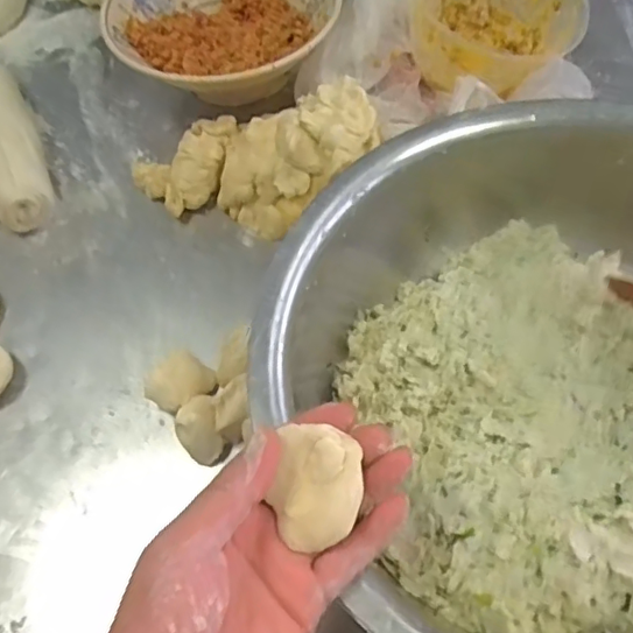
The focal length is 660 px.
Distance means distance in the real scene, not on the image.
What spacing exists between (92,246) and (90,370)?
12.0cm

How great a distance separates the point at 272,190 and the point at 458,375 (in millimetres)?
226

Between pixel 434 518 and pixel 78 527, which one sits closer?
pixel 434 518

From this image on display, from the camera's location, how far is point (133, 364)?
0.526 metres

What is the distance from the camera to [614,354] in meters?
0.413

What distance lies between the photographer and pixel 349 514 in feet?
0.989

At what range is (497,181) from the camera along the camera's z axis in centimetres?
53.1

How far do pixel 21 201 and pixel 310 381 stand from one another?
0.306 meters

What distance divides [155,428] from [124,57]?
314 mm

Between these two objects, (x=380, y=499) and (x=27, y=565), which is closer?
(x=380, y=499)

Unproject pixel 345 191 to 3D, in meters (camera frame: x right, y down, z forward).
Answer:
(0.020, -0.085, 0.446)

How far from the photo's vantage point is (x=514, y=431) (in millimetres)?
392

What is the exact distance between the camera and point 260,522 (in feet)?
1.029

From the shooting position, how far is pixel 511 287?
0.451 metres

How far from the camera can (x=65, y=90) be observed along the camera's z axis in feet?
2.179

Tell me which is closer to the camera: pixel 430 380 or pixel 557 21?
pixel 430 380

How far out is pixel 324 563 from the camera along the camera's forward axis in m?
0.311

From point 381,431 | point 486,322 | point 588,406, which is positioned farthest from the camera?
point 486,322

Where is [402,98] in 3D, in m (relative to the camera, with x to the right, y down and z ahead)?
(0.078, -0.196, 0.585)

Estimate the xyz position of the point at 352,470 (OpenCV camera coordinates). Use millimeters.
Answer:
(17, 70, 303)

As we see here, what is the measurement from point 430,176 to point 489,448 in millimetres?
219

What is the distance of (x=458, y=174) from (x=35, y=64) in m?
0.464

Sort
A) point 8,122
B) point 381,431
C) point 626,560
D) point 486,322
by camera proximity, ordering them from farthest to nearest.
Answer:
point 8,122
point 486,322
point 626,560
point 381,431
